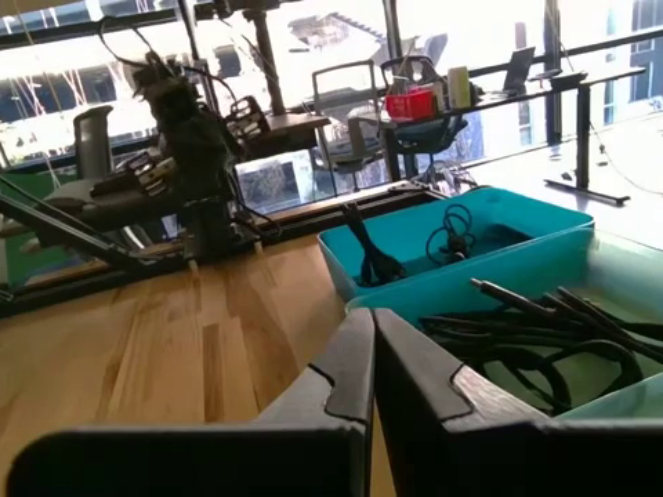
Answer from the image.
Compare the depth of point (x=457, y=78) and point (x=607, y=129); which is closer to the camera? point (x=457, y=78)
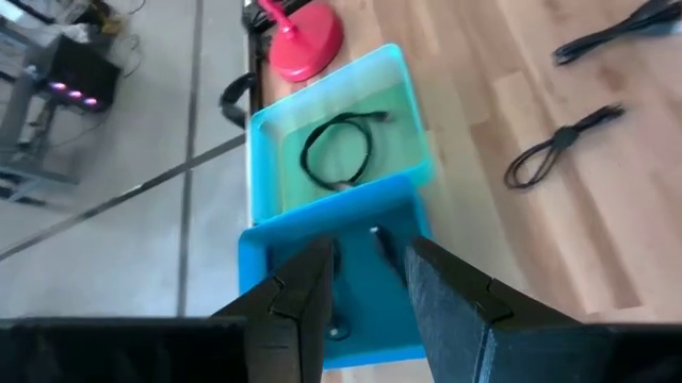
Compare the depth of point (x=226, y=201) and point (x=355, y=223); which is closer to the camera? point (x=355, y=223)
